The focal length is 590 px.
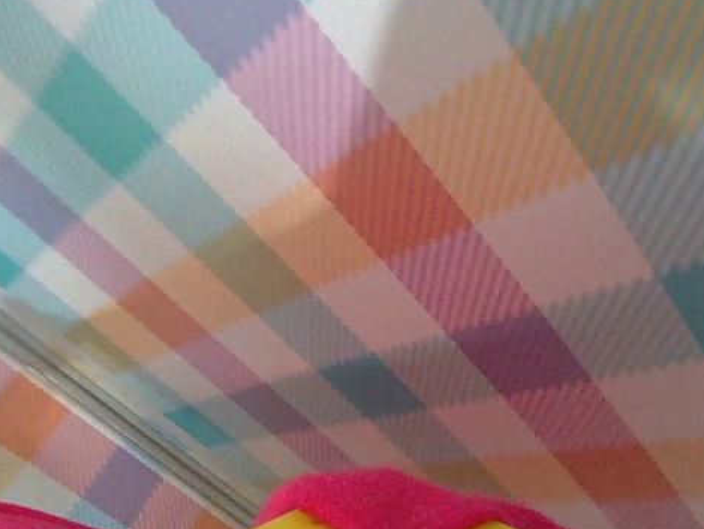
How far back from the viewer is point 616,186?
0.345 meters

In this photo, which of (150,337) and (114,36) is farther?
(150,337)

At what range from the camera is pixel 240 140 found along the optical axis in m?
0.436

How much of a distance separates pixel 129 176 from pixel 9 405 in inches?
19.12

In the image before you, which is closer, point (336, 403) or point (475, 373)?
point (475, 373)

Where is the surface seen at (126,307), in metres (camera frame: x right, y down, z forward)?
(-0.254, 0.050, 0.671)

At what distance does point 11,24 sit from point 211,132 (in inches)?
6.55

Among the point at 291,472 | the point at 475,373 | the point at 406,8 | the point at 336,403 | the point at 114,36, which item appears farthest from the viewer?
the point at 291,472

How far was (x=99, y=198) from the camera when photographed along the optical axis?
1.807ft

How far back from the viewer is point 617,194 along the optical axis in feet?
1.143

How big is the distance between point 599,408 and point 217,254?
1.180 ft

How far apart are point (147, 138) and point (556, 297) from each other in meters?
0.335

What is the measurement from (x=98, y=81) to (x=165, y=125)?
0.188 ft

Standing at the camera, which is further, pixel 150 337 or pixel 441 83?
pixel 150 337

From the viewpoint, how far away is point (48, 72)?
1.524 feet

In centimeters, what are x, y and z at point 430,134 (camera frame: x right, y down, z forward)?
(4.9, -8.1, 37.1)

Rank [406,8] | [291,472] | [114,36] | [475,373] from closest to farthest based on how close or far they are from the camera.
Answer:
[406,8], [114,36], [475,373], [291,472]

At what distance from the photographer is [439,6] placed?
31.7 cm

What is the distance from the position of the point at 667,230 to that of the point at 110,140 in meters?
0.420

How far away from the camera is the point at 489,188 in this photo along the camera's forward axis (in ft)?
1.249

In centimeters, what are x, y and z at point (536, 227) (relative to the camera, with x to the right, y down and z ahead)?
(12.2, -2.5, 38.6)

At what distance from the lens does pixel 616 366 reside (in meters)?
0.443

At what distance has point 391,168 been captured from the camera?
1.313ft
